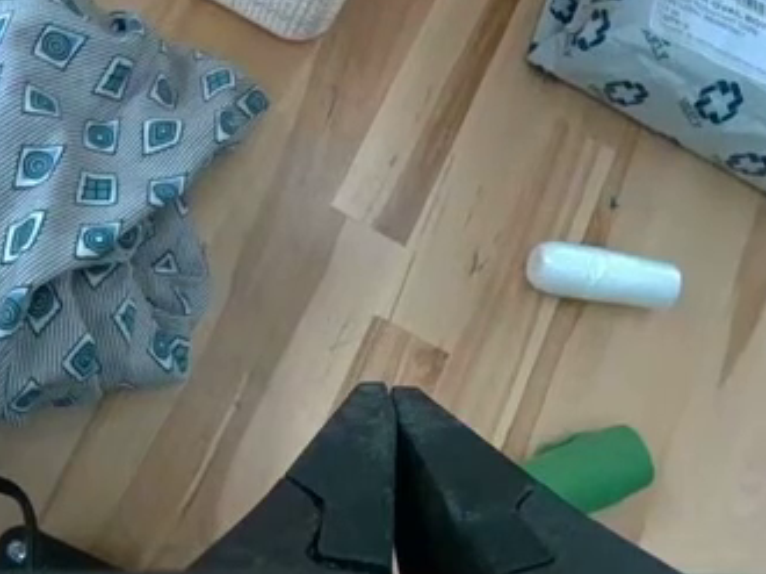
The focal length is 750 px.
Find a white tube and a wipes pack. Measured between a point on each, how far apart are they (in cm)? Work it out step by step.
White tube: at (579, 273), depth ≈ 38.4 cm
Wipes pack: at (671, 33), depth ≈ 39.5 cm
Gap in the image plane ≈ 13.8 cm
Depth gap = 39.5 − 38.4 = 1.1 cm
Total distance = √(gap in the image plane² + depth gap²) = √(13.8² + 1.1²) = 13.8 cm
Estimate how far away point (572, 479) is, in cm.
35.9
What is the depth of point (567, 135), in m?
0.423
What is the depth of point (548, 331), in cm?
39.7
